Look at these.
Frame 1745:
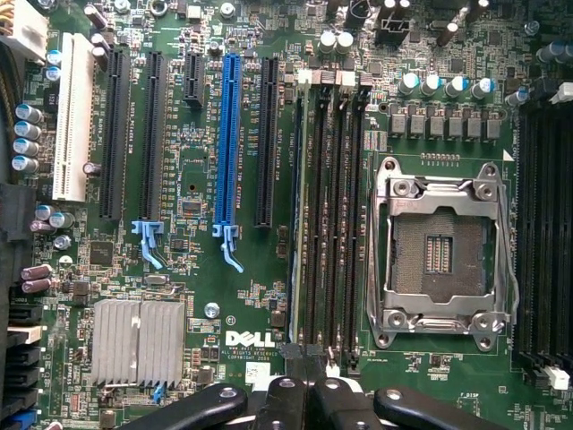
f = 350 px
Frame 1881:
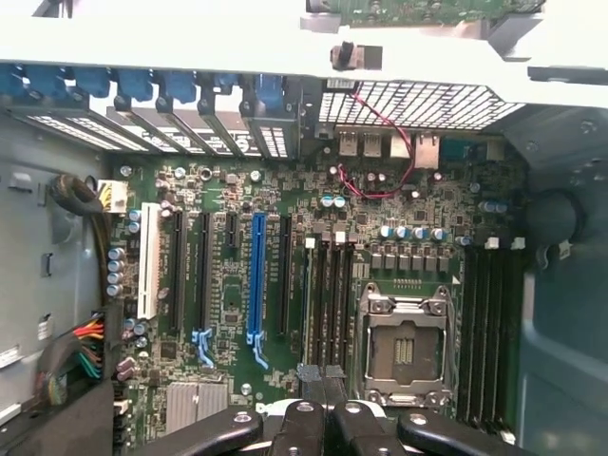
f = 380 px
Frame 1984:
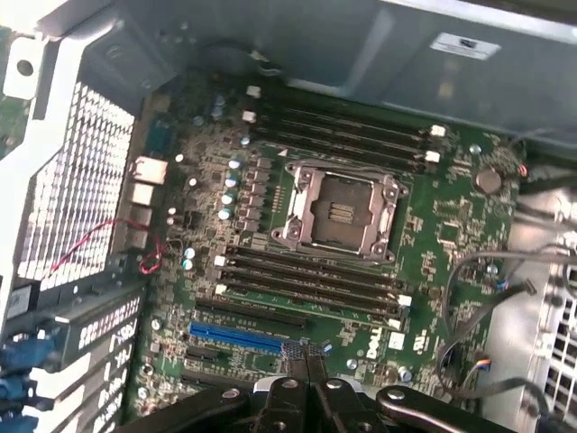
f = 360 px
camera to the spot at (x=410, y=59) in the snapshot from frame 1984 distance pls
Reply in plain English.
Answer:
The depth is 20.8 cm.
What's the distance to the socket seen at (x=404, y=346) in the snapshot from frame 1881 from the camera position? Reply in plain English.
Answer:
Roughly 29.0 cm from the viewpoint.
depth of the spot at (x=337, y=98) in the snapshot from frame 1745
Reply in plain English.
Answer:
I'd say 18.7 cm.
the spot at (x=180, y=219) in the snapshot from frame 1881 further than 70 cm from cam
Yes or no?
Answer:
No.
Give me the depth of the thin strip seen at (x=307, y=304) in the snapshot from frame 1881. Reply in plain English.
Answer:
Around 26.1 cm.
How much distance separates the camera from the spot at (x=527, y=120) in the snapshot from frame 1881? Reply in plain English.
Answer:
Roughly 21.6 cm from the viewpoint.
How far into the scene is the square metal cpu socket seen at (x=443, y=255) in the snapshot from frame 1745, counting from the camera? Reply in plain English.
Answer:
That's 19.1 cm.
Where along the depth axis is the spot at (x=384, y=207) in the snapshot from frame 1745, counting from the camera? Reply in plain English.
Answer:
Roughly 19.1 cm from the viewpoint.
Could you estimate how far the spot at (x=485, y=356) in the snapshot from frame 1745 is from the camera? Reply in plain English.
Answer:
19.2 cm, roughly.
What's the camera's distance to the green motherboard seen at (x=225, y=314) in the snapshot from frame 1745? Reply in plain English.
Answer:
I'd say 19.0 cm.
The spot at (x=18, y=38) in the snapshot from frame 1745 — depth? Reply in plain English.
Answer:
It's roughly 17.3 cm from the lens.
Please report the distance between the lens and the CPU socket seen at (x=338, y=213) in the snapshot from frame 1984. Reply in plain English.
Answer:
Around 29.1 cm.
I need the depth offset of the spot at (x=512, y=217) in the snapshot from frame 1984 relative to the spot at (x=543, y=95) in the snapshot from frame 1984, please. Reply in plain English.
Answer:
The spot at (x=512, y=217) in the snapshot from frame 1984 is farther by 8.0 cm.
